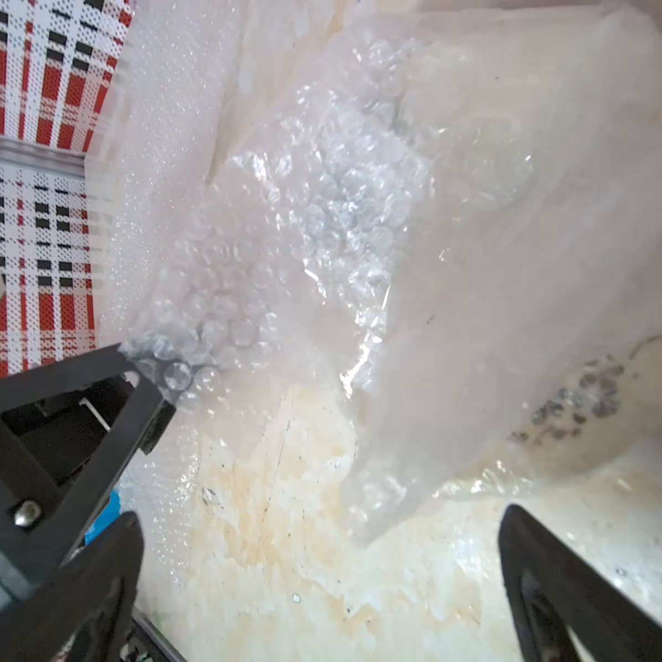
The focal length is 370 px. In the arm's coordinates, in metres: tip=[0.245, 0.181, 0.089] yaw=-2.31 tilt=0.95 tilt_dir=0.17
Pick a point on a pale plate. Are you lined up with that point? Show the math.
Pale plate: pixel (612, 423)
Going straight down, the gripper lands at: (446, 479)
Gap right in the image ≈ 0.046 m
Gap up in the image ≈ 0.023 m
Image right, in the arm's axes = (cos(yaw), sin(yaw)) = (cos(-2.31), sin(-2.31)) = (-0.674, -0.739)
Image up, in the arm's axes = (-sin(yaw), cos(yaw)) = (0.739, -0.674)
Move = gap right × image right + gap up × image up = 0.046 × (-0.674, -0.739) + 0.023 × (0.739, -0.674) = (-0.014, -0.049) m
New position = tip + move = (0.245, 0.181) + (-0.014, -0.049) = (0.231, 0.132) m
Length of the move = √((-0.014)² + (-0.049)²) = 0.051 m
Lined up (within 0.02 m)? 0.051 ≥ 0.02, so no
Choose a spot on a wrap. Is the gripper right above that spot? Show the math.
Wrap: pixel (410, 230)
Going straight down, the gripper lands at: (446, 479)
Gap right in the image ≈ -0.002 m
Gap up in the image ≈ 0.084 m
Image right, in the arm's axes = (cos(yaw), sin(yaw)) = (cos(-2.31), sin(-2.31)) = (-0.674, -0.739)
Image up, in the arm's axes = (-sin(yaw), cos(yaw)) = (0.739, -0.674)
Move = gap right × image right + gap up × image up = -0.002 × (-0.674, -0.739) + 0.084 × (0.739, -0.674) = (0.063, -0.055) m
New position = tip + move = (0.245, 0.181) + (0.063, -0.055) = (0.308, 0.126) m
Length of the move = √(0.063² + (-0.055)²) = 0.084 m
Lined up (within 0.02 m)? 0.084 ≥ 0.02, so no
